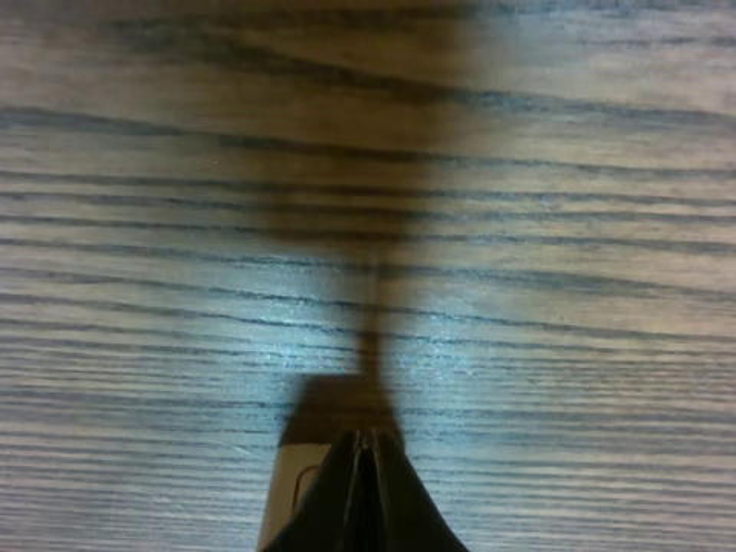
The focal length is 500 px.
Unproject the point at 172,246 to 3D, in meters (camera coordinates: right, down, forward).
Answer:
(-0.035, -0.005, 0.090)

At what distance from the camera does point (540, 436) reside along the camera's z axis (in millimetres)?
112

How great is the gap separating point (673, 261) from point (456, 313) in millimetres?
40

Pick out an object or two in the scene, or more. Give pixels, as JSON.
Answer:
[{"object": "pale cube", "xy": [295, 489]}]

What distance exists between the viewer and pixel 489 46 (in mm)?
73

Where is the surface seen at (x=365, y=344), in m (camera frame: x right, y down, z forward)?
(0.000, 0.014, 0.100)

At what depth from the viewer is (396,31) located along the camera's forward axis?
0.072 metres

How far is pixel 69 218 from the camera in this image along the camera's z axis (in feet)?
0.286

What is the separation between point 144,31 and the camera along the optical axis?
0.072 meters

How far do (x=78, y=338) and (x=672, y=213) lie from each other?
11.5 centimetres

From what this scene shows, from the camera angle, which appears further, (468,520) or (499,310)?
(468,520)

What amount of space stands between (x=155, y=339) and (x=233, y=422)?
0.086ft

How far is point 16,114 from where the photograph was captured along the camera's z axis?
7.8cm

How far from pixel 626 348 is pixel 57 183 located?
0.111m

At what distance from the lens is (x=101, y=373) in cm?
10.5

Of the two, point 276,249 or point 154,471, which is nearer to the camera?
point 276,249

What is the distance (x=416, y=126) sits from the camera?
7.9 cm
